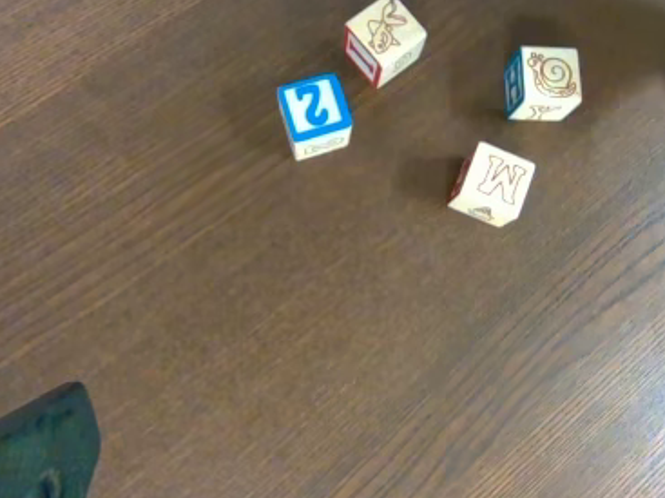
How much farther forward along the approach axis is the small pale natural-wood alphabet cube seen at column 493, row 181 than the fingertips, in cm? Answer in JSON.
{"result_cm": 19.0}
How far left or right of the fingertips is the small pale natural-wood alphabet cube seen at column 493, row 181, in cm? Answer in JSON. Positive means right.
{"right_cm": 5.1}
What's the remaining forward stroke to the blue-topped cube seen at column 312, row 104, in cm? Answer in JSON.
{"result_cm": 20.3}
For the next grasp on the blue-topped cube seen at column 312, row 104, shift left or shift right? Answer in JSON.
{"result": "left"}
